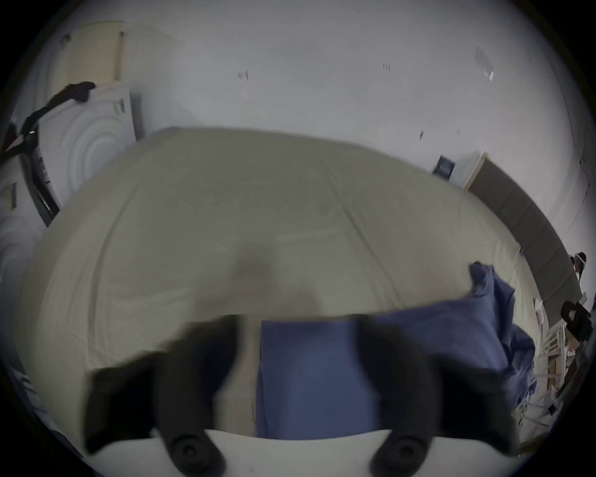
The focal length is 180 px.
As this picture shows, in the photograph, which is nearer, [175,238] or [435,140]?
[175,238]

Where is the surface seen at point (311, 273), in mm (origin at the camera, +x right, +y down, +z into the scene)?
(15, 39, 198)

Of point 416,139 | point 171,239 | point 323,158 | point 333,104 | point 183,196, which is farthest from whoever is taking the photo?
point 416,139

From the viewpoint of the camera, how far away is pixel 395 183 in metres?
0.398

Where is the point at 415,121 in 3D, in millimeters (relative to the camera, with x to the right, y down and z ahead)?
(578, -581, 618)

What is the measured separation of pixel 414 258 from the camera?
0.799 ft

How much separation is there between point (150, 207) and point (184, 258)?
12.7 cm

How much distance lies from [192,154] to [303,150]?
268 mm

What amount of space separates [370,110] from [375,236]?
69.9cm

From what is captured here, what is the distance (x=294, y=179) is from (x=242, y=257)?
0.183 m

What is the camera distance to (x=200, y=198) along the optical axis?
0.784 feet

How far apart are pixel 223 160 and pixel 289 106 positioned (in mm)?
502

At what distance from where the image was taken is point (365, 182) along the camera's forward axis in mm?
359

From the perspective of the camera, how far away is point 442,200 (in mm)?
422

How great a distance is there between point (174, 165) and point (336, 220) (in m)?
0.336

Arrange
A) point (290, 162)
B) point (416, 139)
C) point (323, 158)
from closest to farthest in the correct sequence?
point (290, 162) < point (323, 158) < point (416, 139)

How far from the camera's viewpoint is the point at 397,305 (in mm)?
189

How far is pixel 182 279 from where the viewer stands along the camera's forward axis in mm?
161

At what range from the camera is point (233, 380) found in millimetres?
115

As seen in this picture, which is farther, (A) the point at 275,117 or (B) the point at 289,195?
(A) the point at 275,117

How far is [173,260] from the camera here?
0.172m

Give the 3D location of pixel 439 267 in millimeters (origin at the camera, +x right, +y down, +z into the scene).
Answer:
(250, 50, 244)

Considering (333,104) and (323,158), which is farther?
(333,104)
